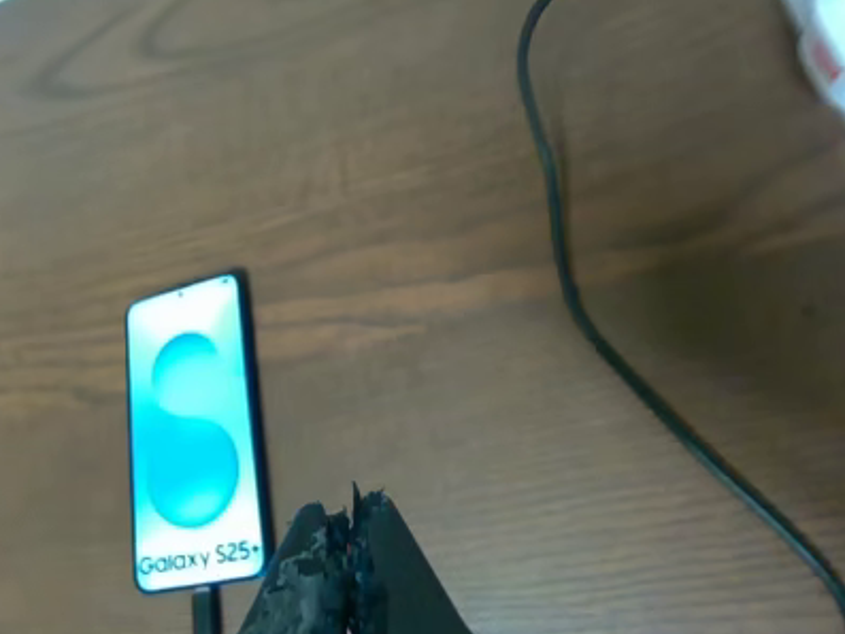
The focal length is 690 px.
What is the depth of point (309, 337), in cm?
35.9
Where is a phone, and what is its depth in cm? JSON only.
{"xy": [199, 492], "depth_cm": 34.5}
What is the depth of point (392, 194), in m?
0.37
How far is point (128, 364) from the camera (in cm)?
38.6
